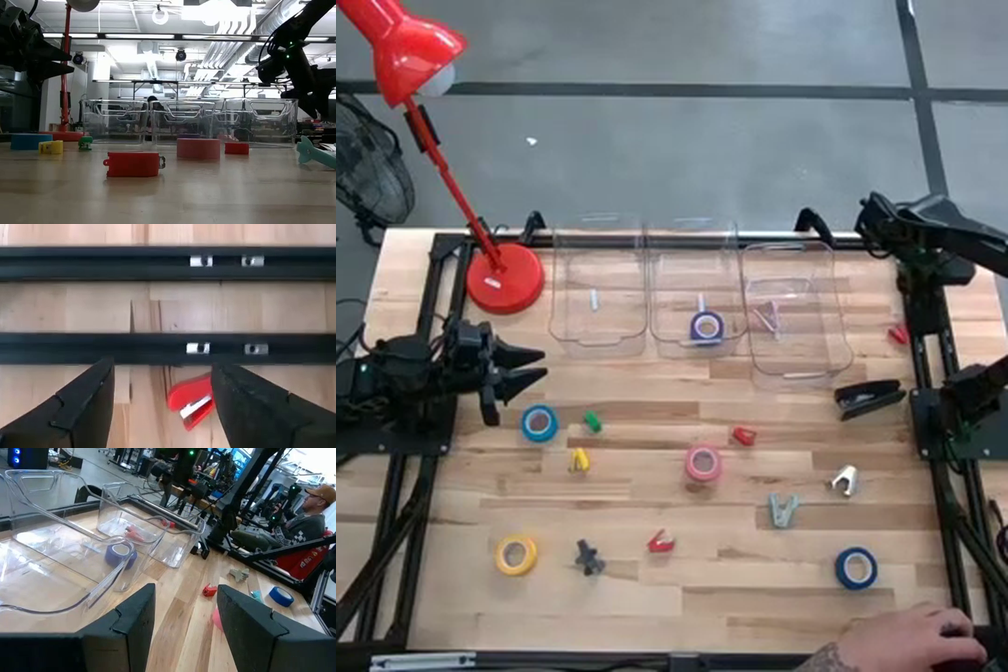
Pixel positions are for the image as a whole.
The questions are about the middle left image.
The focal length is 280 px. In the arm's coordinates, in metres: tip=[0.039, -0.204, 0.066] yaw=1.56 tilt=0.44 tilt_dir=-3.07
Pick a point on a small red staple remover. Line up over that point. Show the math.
Small red staple remover: pixel (191, 401)
Going straight down, the gripper lands at: (161, 358)
Error right in the picture ≈ 0.018 m
Error up in the picture ≈ -0.027 m
Picture right, in the arm's axes = (cos(yaw), sin(yaw)) = (cos(1.56), sin(1.56)) = (0.011, 1.000)
Picture up, in the arm's axes = (-sin(yaw), cos(yaw)) = (-1.000, 0.011)
Move = error right * picture right + error up * picture up = 0.018 * (0.011, 1.000) + (-0.027) * (-1.000, 0.011) = (0.027, 0.018) m
Target = tip + move = (0.039, -0.204) + (0.027, 0.018) = (0.066, -0.186) m
Length of the move = sqrt(0.027^2 + 0.018^2) = 0.032 m
Lined up before the move (within 0.02 m)? 0.032 >= 0.02, so no
